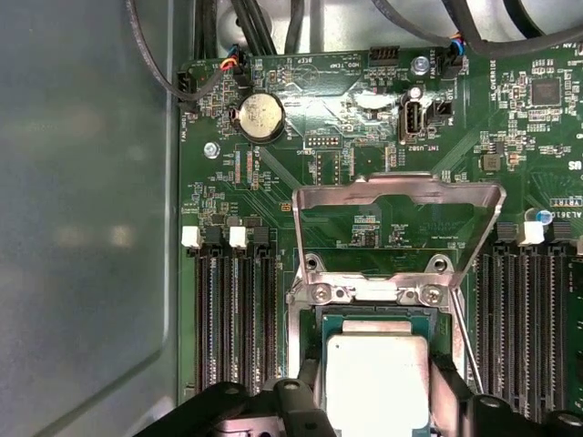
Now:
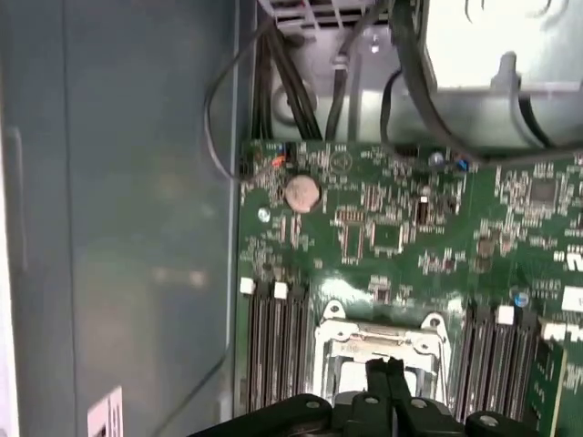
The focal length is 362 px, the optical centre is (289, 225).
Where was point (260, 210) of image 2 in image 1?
[207, 145]
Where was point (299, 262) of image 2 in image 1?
[260, 208]
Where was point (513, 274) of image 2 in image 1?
[526, 193]
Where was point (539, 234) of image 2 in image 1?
[549, 140]
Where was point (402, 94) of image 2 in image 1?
[368, 5]
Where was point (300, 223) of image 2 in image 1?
[259, 157]
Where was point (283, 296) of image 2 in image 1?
[242, 243]
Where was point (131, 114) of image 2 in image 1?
out of view
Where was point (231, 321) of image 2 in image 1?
[171, 299]
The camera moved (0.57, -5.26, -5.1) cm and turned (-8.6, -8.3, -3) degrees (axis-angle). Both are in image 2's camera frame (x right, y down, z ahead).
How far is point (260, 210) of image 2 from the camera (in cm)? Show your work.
Match in image 1: (207, 145)
Lens distortion: small
With the camera's turn undone = (207, 145) rotated by (8.6, 8.3, 3) degrees = (264, 85)
Shift in y = 85 - 210 = -125 px
Pixels from centre = 85 - 225 = -140 px
Depth = (focal length * move down - pixels from centre * move ahead) / shift = (362 * (-5.26) - (-140) * (-5.1)) / (-125) = (-1904.12 - 714) / (-125) = -2618.12 / (-125) = 20.9 cm
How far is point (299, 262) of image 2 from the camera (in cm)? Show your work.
Match in image 1: (260, 208)
Lens distortion: small
With the camera's turn undone = (260, 208) rotated by (8.6, 8.3, 3) degrees = (315, 153)
Shift in y = 153 - 262 = -109 px
Pixels from centre = 153 - 225 = -72 px
Depth = (focal length * move down - pixels from centre * move ahead) / shift = (362 * (-5.26) - (-72) * (-5.1)) / (-109) = (-1904.12 - 367.2) / (-109) = -2271.32 / (-109) = 20.8 cm
